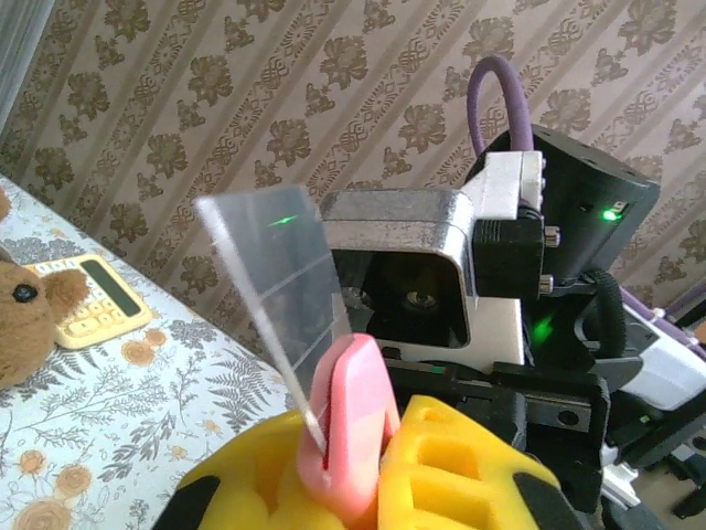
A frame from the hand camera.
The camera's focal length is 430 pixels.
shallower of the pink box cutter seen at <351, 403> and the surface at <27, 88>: pink box cutter seen at <351, 403>
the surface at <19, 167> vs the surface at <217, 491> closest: surface at <217, 491>
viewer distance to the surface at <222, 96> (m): 0.62
